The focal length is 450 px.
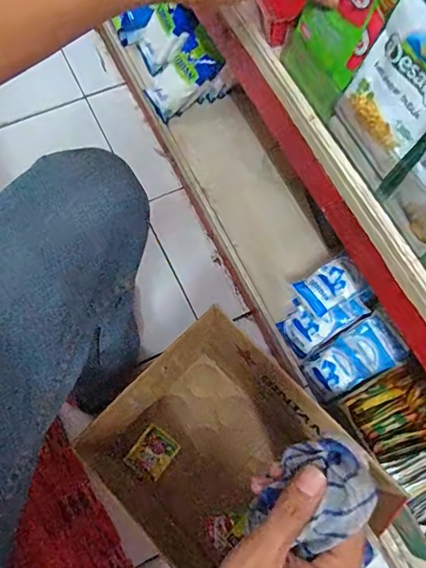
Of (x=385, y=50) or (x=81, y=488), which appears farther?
(x=81, y=488)

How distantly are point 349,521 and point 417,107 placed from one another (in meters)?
0.28

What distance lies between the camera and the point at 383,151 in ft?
1.20

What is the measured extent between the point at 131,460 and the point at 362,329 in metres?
0.44

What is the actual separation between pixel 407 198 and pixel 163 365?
1.135 feet

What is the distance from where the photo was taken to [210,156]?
92.0 centimetres

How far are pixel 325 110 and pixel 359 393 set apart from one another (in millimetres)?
430

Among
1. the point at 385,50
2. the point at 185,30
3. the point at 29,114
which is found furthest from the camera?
the point at 29,114

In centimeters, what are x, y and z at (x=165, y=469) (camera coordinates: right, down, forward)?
(-8.2, 31.9, 75.4)

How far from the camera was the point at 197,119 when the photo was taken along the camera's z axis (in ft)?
3.08

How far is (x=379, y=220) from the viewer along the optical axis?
15.42 inches

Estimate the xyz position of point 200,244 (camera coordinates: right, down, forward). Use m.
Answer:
(-0.027, -0.084, 0.977)

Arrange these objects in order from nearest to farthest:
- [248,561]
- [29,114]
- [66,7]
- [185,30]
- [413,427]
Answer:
[248,561]
[66,7]
[413,427]
[185,30]
[29,114]

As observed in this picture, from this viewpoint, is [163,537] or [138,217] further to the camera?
[163,537]

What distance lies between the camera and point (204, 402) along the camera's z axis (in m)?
0.81

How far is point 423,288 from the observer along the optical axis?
0.38 meters

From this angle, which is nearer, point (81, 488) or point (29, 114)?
point (81, 488)

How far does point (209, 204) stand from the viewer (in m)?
0.88

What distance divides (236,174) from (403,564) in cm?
73.0

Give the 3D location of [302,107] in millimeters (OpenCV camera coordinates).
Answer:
(82, -163, 430)

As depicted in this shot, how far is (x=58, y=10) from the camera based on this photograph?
300 millimetres

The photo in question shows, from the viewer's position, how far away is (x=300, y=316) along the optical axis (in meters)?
0.75

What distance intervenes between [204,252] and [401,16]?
0.69 meters
